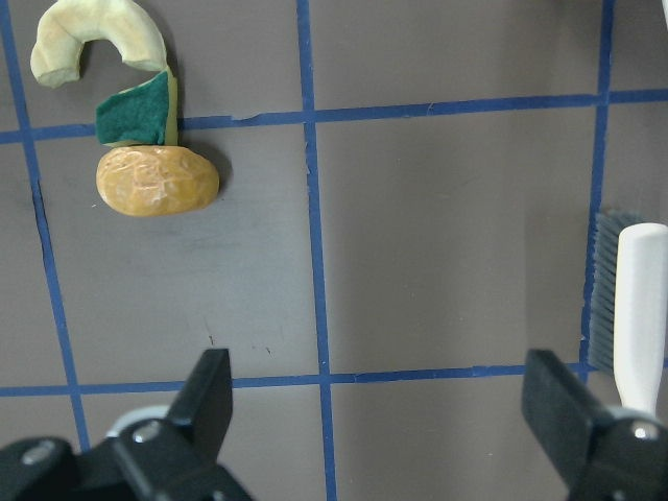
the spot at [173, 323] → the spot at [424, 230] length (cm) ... 23.6
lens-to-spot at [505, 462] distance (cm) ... 44.4
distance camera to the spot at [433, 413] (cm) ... 43.9
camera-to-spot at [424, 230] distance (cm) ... 41.5
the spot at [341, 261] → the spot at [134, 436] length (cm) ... 32.9
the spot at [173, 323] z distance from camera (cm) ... 43.1
